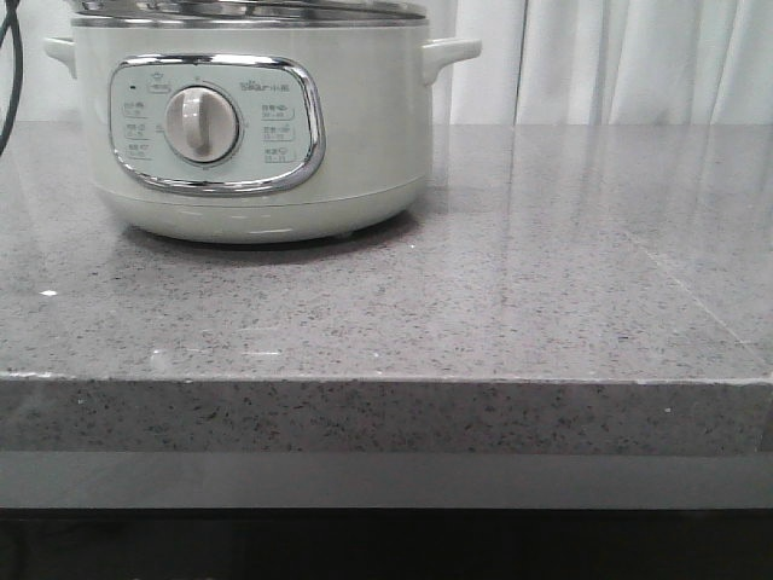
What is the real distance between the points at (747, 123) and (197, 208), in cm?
80.6
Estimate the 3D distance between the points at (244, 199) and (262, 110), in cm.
5.2
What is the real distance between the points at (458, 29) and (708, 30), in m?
0.35
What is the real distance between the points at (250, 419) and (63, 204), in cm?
76.2
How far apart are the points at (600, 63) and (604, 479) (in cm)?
70.1
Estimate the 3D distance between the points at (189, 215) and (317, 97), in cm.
10.1
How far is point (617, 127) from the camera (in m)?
0.84
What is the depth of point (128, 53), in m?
0.33
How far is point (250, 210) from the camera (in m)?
0.34
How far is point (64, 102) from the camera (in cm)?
83.2
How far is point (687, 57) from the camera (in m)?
0.82
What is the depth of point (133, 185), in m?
0.35
